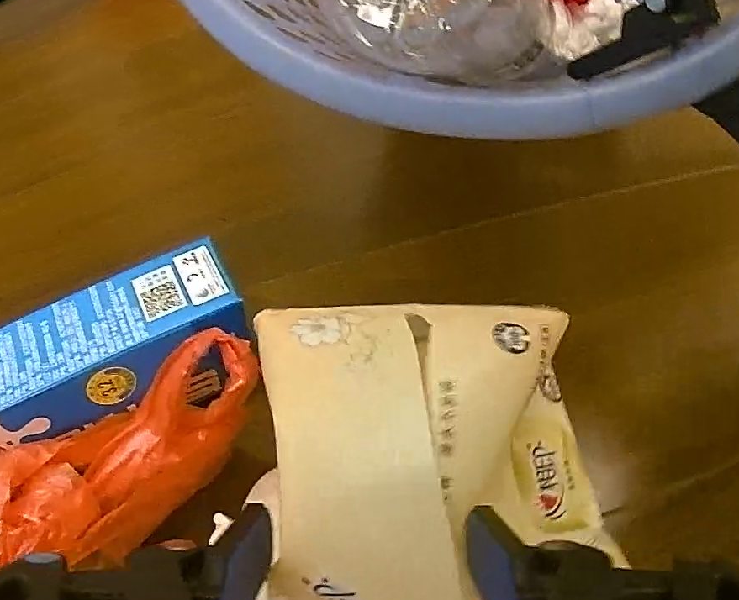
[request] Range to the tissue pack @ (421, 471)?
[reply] Close to 143 millimeters.
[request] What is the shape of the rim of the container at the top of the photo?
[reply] Rounded, with a curved edge.
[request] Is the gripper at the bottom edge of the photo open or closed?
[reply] It appears to be open.
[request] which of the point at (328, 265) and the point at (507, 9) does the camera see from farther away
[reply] The point at (328, 265) is further away.
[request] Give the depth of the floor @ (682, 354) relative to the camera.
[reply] It's roughly 234 millimeters from the lens.
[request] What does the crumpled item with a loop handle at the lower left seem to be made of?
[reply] Thin plastic.
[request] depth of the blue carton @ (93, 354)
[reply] 207 millimeters, roughly.
